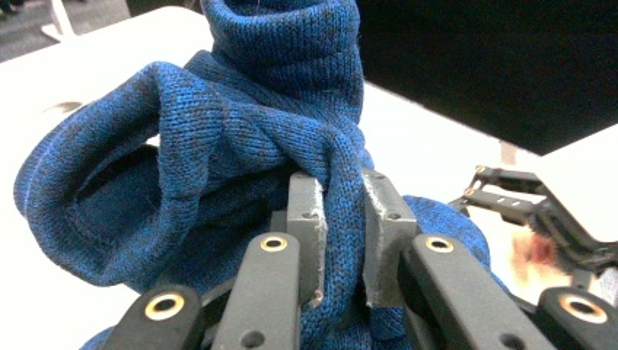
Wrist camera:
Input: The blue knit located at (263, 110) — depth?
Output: Around 0.096 m.
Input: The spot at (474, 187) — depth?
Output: Around 0.263 m.
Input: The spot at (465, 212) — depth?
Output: Around 0.258 m.
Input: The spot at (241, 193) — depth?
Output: Around 0.109 m.
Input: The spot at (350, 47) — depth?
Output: Around 0.108 m.
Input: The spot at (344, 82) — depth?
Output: Around 0.118 m.
